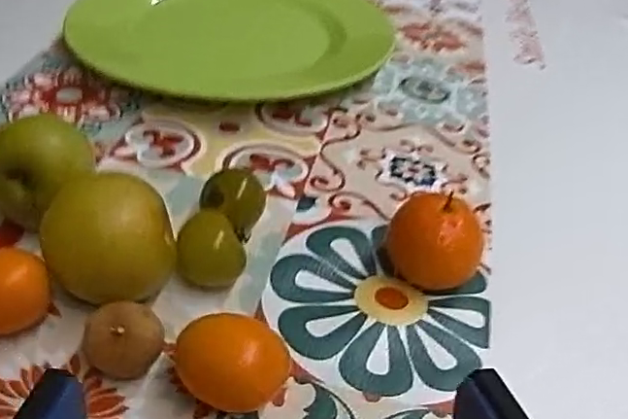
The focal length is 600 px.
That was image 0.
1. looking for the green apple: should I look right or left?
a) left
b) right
a)
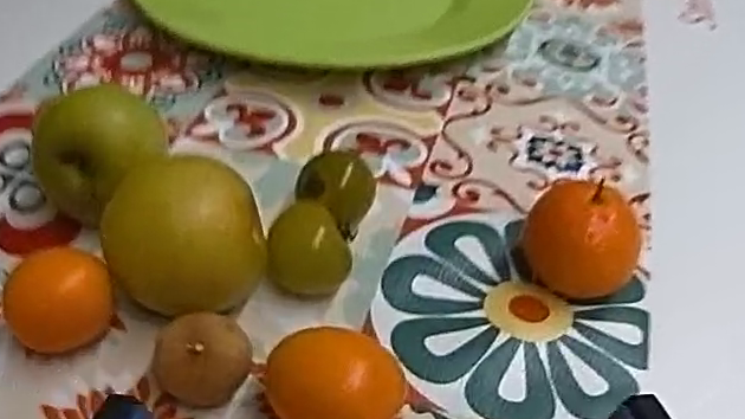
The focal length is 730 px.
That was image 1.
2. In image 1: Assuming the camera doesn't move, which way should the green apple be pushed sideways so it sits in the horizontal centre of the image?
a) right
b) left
a)
